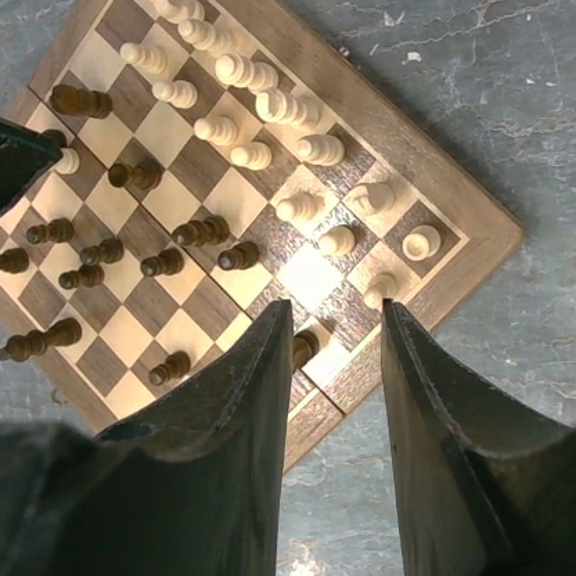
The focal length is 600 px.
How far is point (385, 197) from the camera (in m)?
0.303
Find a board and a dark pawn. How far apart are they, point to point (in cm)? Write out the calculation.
Board: pixel (148, 319), depth ≈ 37.2 cm
Dark pawn: pixel (164, 265), depth ≈ 34.4 cm
Offset in the image plane ≈ 3.9 cm
Depth offset = 37.2 - 34.4 = 2.8 cm
Straight-line distance = sqrt(offset in the image plane^2 + depth offset^2) = sqrt(3.9^2 + 2.8^2) = 4.8 cm
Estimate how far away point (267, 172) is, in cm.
33.7
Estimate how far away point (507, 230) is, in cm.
30.4
